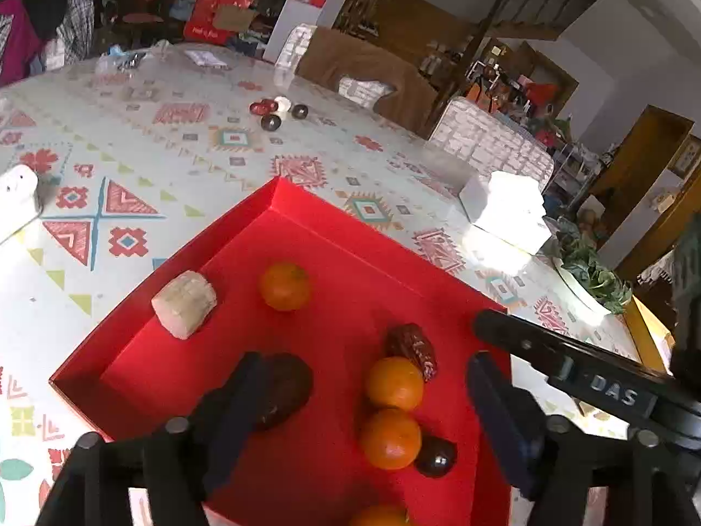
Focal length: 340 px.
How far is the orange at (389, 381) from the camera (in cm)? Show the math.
Actual size ≈ 3.4 cm
Endpoints: (365, 377), (423, 387)
Size in the image = √((423 − 365)² + (387 − 377)²) = 59 px
Depth = focal length × actual size / size in the image = 340 × 3.4 / 59 = 19.6 cm
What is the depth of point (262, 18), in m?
2.038
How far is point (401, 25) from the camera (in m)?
3.124
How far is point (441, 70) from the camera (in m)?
2.965
